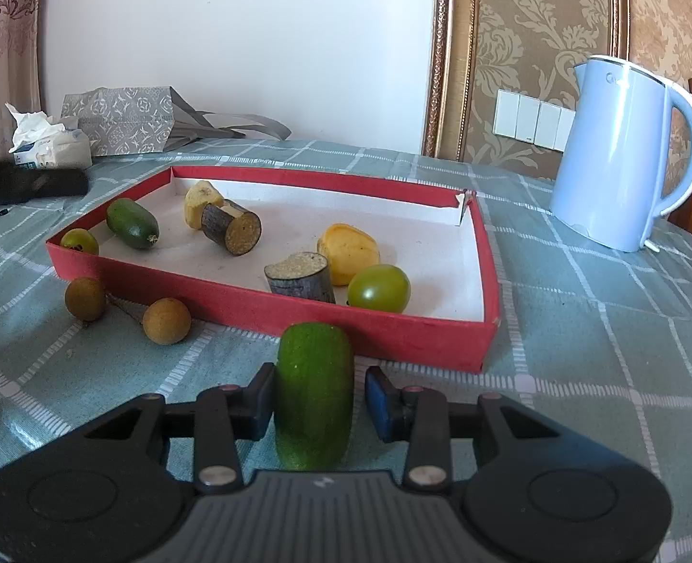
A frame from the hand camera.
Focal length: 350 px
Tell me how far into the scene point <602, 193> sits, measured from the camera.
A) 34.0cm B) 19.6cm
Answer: A
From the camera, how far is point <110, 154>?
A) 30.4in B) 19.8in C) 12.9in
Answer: B
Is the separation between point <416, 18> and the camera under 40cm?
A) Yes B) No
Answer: B
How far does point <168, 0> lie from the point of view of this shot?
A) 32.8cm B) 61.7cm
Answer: B
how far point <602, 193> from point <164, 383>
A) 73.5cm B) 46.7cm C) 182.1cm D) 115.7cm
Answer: B
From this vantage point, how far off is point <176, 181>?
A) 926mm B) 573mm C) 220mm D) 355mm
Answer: D
